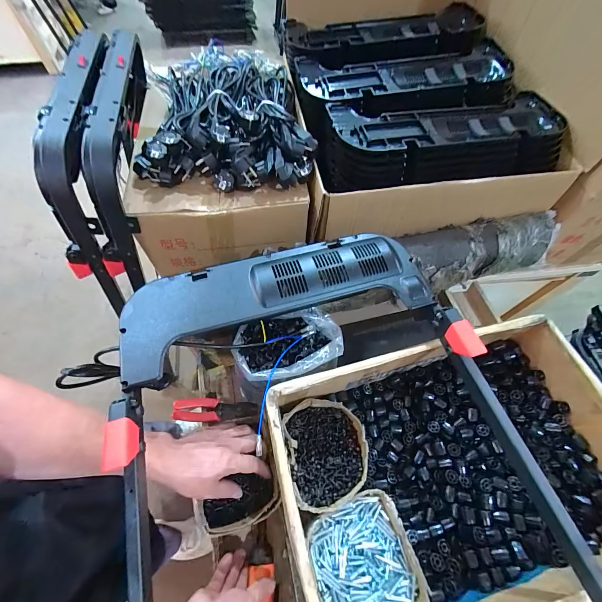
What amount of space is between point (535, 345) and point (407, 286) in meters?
0.28

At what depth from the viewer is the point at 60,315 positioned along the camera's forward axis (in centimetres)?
151.2

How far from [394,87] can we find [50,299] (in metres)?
1.80

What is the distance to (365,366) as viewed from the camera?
1.561ft

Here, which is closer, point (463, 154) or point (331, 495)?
point (331, 495)

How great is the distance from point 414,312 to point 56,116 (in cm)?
82.8

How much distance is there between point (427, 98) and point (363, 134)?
0.18 meters

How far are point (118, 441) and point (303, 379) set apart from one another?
25.1 cm

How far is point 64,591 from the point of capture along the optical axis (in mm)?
463

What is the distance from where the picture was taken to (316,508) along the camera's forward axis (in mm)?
461

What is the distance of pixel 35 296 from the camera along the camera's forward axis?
1524mm

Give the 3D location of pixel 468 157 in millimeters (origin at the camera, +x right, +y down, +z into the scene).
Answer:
(322, -275, 569)

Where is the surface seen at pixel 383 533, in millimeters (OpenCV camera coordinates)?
(133, 372, 476)

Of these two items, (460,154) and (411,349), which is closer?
(411,349)

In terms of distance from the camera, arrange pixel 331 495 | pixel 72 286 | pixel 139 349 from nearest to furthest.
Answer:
1. pixel 139 349
2. pixel 331 495
3. pixel 72 286

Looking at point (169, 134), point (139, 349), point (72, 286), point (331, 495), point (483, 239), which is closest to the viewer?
point (139, 349)

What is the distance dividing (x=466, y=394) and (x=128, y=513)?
0.56 m

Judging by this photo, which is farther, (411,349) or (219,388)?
(219,388)

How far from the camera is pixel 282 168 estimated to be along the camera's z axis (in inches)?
20.61

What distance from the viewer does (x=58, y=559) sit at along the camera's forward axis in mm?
474

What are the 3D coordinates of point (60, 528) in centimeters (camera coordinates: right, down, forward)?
(-40.4, 38.1, 49.7)

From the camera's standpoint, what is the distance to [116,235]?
54.1 cm

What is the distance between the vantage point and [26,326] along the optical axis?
1469mm
